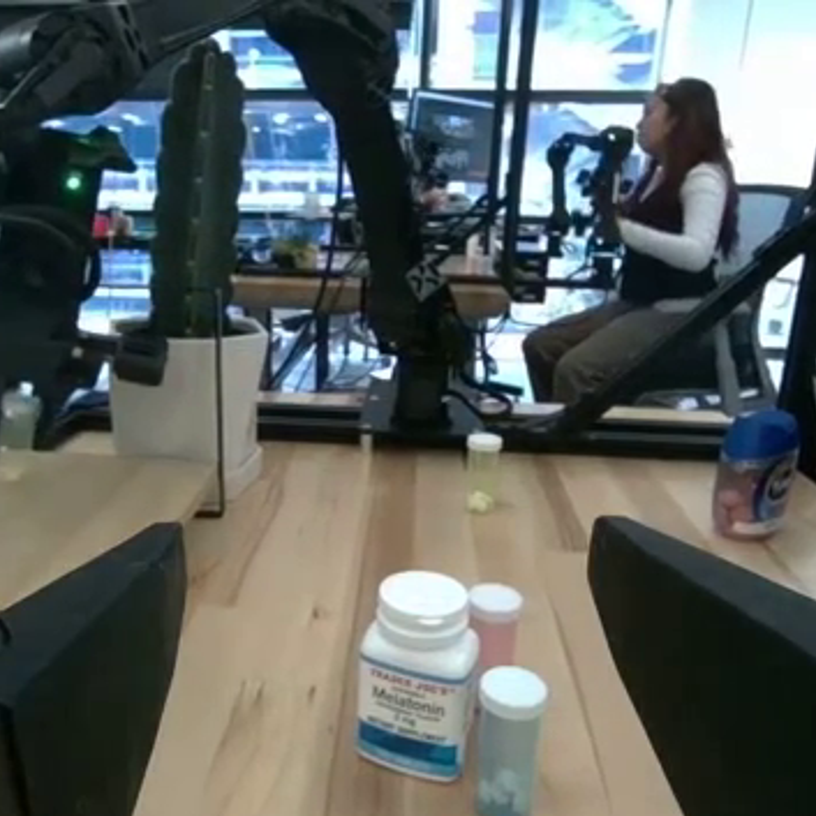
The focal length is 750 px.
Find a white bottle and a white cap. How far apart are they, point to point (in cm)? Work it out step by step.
White bottle: pixel (417, 655), depth ≈ 31.5 cm
White cap: pixel (514, 692), depth ≈ 29.6 cm
Offset across the image ≈ 3.7 cm
Depth offset = 31.5 - 29.6 = 1.9 cm
Total distance = √(offset across the image² + depth offset²) = √(3.7² + 1.9²) = 4.2 cm
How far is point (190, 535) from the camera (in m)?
0.571
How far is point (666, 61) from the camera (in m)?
3.871
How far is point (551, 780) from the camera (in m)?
0.334
